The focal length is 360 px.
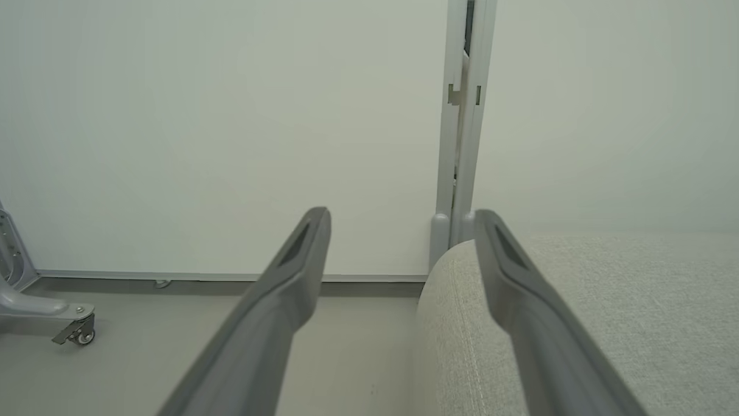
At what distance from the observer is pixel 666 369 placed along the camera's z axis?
0.850 feet

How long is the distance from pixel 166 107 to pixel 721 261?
2.837 feet

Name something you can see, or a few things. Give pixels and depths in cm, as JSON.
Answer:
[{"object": "seat", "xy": [653, 323], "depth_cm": 29.8}]

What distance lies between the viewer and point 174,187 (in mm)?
757

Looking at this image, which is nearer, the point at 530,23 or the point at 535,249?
the point at 535,249

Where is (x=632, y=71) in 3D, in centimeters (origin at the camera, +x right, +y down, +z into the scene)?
(46.7, -24.1, 60.2)

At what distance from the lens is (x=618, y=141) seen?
65.7cm

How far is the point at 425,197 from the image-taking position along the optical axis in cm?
73.8

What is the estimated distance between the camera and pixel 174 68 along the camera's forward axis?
654 millimetres

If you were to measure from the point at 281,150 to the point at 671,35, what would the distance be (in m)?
0.729

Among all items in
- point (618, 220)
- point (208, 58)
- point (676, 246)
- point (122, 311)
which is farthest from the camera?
point (122, 311)

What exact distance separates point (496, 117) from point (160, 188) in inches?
27.06

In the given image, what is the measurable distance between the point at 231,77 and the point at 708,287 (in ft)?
2.406

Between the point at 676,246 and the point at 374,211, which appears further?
the point at 374,211

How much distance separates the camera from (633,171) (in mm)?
681

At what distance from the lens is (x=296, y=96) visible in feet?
2.180

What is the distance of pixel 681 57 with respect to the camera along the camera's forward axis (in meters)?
0.585

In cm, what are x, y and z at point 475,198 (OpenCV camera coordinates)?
(21.5, -1.8, 72.8)
